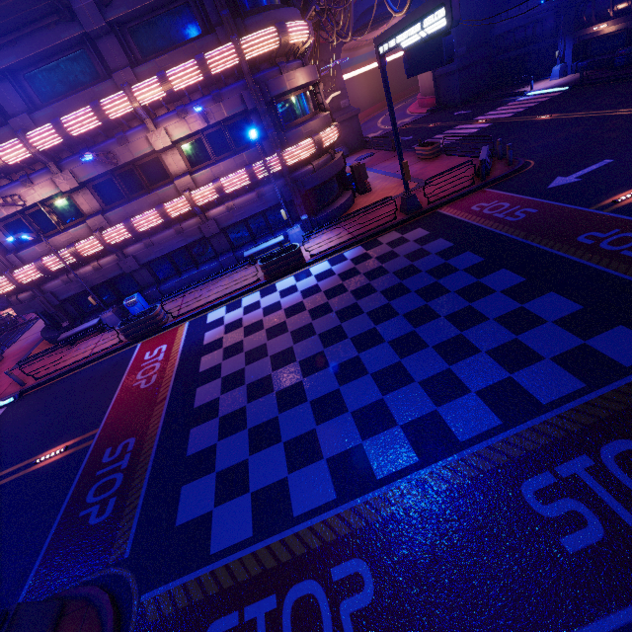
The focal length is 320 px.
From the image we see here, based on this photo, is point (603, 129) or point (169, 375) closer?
point (169, 375)

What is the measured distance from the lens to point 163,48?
47.6ft

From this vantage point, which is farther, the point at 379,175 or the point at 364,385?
the point at 379,175

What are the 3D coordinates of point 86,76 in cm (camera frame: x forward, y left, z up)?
(1438, 1045, 1090)

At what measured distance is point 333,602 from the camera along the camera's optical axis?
5016 millimetres

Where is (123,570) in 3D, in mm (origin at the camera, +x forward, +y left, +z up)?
(6672, 4055, -5369)

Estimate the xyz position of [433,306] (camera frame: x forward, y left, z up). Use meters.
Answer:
(9.95, -3.68, 0.30)

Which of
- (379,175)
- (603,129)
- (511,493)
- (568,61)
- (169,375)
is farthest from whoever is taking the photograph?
(568,61)

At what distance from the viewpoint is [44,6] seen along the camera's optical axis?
1216 centimetres

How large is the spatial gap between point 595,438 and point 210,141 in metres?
18.9

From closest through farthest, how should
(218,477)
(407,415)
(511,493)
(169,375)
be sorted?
1. (511,493)
2. (407,415)
3. (218,477)
4. (169,375)

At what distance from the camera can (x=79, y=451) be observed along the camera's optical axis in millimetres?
10461

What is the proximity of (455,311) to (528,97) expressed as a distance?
31124 millimetres

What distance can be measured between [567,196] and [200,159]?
1703 centimetres

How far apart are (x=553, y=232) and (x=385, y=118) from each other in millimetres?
52867

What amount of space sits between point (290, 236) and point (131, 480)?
13.3 meters

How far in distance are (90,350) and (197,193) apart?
1007cm

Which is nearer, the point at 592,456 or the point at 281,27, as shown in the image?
the point at 592,456

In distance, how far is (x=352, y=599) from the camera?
4965mm

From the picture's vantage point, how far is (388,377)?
829 centimetres

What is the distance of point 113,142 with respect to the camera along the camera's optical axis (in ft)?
49.7

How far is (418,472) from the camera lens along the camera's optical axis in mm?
6133

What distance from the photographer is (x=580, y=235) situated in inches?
400
